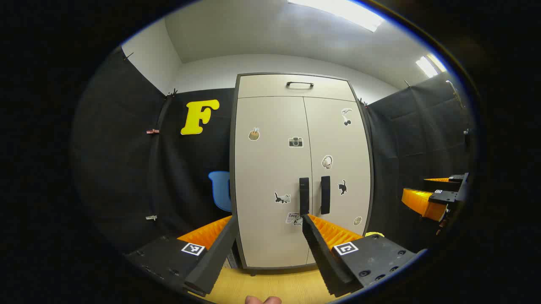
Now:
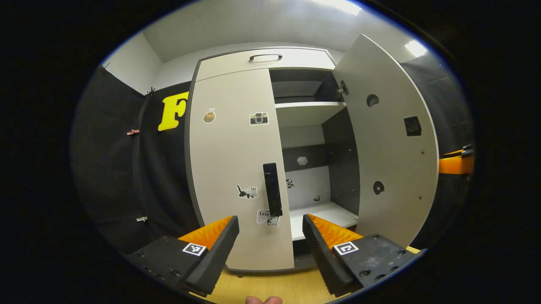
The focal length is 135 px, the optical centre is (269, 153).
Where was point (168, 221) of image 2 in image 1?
[179, 222]
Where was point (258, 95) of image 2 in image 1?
[295, 122]
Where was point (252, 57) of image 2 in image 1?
[288, 83]
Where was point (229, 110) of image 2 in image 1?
[271, 131]
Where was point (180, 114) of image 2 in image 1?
[204, 121]
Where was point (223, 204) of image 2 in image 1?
[260, 207]
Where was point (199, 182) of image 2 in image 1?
[240, 189]
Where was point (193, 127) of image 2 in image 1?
[238, 142]
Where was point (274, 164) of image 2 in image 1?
[307, 178]
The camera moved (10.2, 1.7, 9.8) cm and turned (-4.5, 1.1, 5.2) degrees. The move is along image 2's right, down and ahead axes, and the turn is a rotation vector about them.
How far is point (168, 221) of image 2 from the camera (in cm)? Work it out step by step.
Match in image 1: (179, 222)
Lens distortion: too large to triangulate
Depth by eye: about 65.7 cm
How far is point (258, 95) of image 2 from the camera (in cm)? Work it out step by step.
Match in image 1: (295, 122)
Lens distortion: too large to triangulate
Depth by eye: about 35.4 cm
